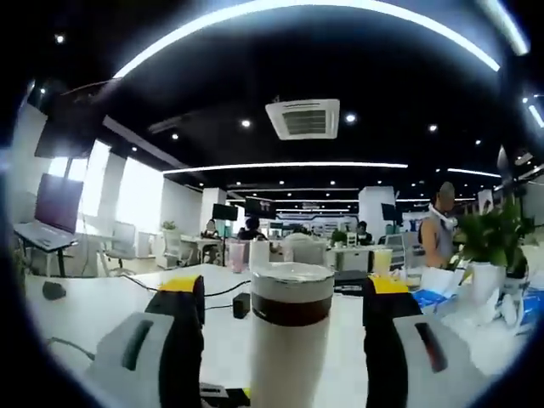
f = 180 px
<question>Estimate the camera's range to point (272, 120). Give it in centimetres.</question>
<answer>~246.8 cm.</answer>
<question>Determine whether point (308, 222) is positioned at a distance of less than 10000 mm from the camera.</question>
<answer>Yes.</answer>
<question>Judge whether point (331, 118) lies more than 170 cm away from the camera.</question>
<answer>Yes.</answer>
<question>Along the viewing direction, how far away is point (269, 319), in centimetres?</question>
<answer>~9.2 cm.</answer>
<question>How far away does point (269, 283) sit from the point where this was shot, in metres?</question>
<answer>~0.097 m.</answer>
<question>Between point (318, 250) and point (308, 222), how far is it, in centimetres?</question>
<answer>~326.7 cm.</answer>
